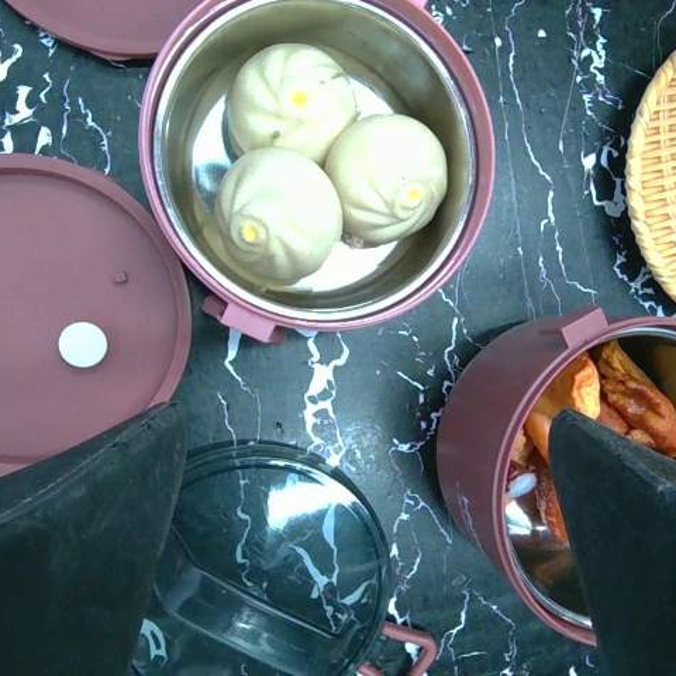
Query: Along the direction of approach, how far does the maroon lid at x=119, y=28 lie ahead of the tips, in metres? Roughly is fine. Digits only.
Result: 0.21
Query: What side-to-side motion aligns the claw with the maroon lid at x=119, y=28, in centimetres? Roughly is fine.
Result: 12 left
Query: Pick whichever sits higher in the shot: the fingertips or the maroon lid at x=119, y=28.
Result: the maroon lid at x=119, y=28
